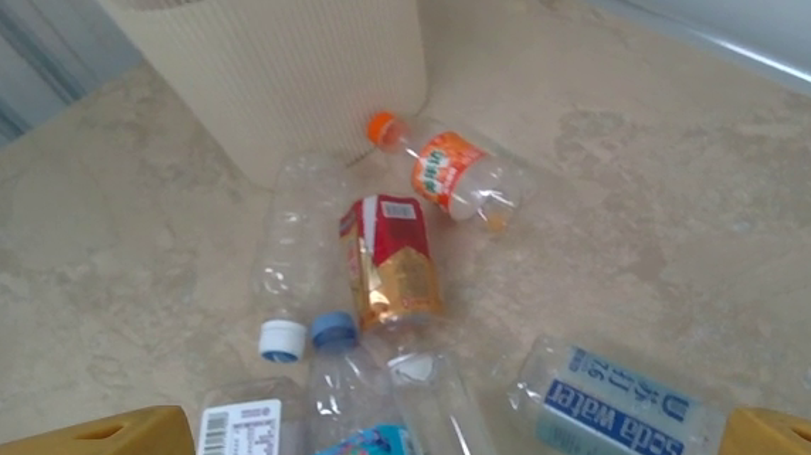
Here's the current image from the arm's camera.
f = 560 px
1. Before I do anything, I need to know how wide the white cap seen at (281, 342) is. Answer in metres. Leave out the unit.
0.031
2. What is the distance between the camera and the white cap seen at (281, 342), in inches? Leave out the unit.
14.9
